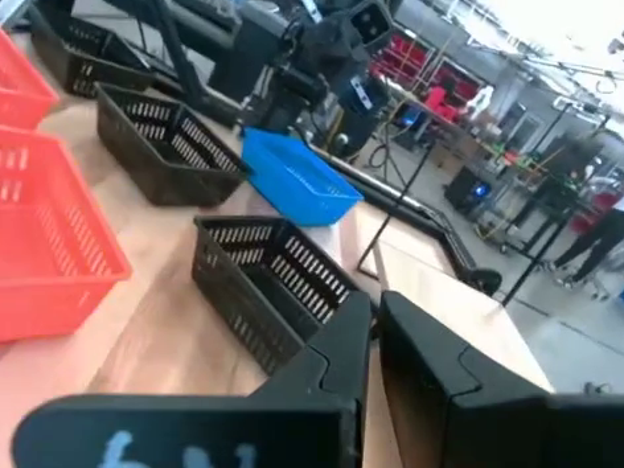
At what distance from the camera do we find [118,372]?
9.73 inches

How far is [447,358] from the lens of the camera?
0.221 feet

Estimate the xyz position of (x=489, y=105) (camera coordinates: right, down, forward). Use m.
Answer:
(1.440, -1.042, 3.367)

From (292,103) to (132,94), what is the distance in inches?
10.15

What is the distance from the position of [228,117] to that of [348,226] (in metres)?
0.287

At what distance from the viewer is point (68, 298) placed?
0.228 m

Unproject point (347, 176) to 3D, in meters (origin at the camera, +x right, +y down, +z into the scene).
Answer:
(0.063, -0.102, 0.759)

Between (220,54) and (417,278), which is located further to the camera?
(220,54)

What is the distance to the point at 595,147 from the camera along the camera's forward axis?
326.5 cm

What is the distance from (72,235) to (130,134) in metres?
0.176

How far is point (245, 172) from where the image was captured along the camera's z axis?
0.481 metres

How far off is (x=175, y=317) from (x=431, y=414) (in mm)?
264

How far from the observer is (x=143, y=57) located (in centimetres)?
70.6

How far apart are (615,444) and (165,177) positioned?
41.2cm

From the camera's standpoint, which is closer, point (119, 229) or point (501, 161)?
point (119, 229)

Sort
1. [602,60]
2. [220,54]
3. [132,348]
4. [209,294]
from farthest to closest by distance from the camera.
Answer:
1. [602,60]
2. [220,54]
3. [209,294]
4. [132,348]

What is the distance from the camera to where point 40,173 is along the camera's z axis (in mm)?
312

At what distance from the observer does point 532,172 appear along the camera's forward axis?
3.433 m

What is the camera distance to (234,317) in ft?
1.025

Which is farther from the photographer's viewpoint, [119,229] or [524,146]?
[524,146]

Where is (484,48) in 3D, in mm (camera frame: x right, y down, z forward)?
(1347, -1448, 3243)

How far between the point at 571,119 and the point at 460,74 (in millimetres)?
957

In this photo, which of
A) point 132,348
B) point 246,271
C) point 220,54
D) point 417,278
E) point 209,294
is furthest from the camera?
point 220,54
